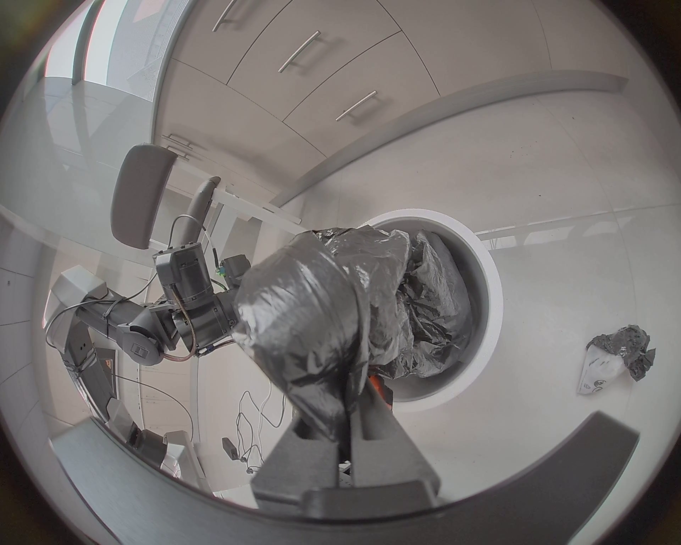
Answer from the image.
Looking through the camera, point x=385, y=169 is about fifty-eight centimetres away.
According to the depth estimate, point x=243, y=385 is ninety centimetres from the camera.
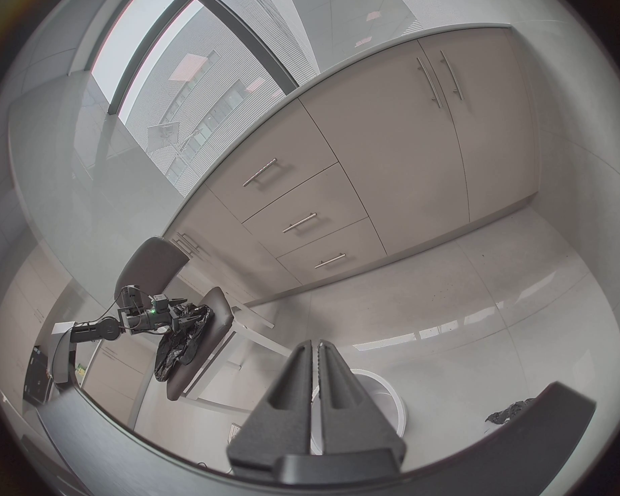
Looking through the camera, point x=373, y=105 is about thirty-seven centimetres away.
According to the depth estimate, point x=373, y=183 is fifty-two centimetres from the camera.
